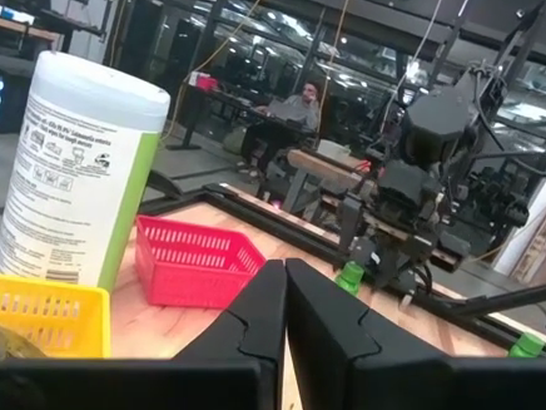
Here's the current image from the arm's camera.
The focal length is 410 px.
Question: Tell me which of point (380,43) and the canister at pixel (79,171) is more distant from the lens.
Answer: Point (380,43)

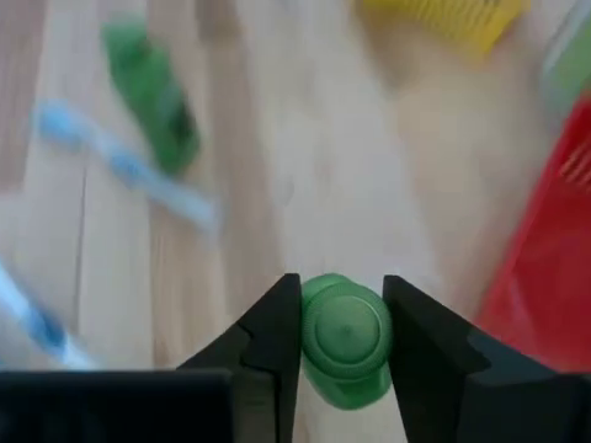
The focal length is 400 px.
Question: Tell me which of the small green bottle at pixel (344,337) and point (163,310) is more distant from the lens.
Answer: Point (163,310)

